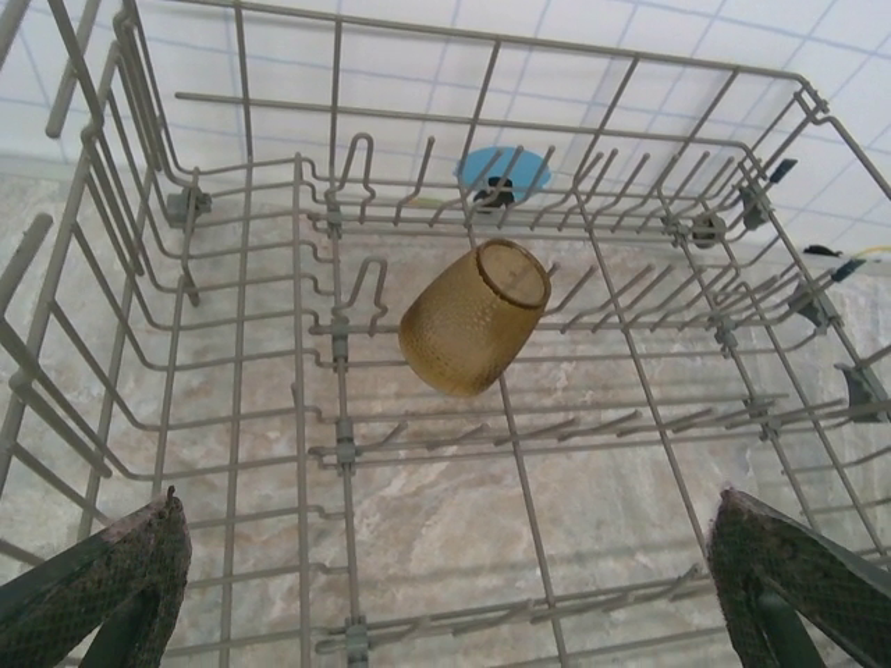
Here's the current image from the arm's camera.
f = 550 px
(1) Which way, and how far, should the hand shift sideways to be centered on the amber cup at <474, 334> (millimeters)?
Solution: Right 15 mm
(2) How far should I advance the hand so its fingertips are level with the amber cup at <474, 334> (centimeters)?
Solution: About 20.8 cm
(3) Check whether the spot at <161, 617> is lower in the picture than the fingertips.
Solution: Yes
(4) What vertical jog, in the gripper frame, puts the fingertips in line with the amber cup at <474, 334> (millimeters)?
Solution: Down 70 mm
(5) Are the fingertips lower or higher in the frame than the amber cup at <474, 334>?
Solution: Lower
